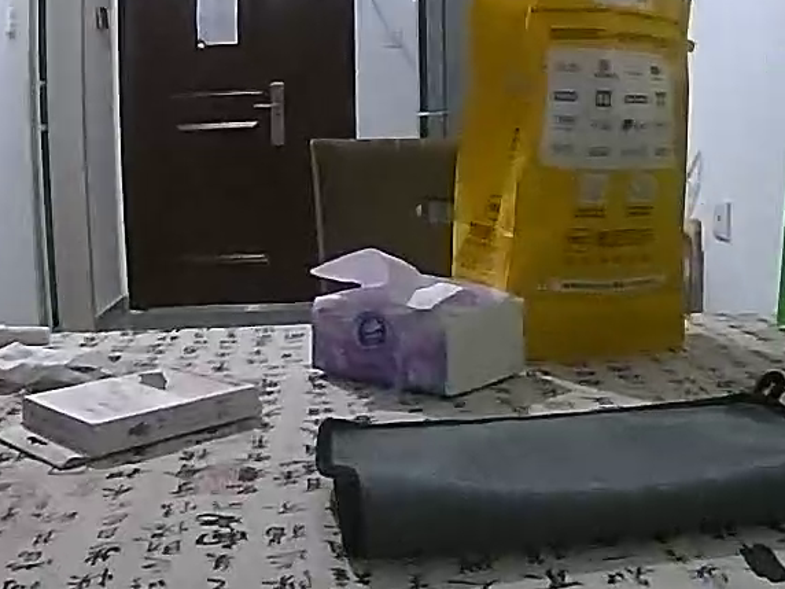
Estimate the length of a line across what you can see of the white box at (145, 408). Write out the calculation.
Actual size: about 14.8 cm
Endpoints: (34, 433), (253, 385)
Apparent size = sqrt((253 - 34)^2 + (433 - 385)^2) = 224 px
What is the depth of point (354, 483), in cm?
46.3
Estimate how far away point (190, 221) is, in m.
4.954
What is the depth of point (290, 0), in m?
4.810
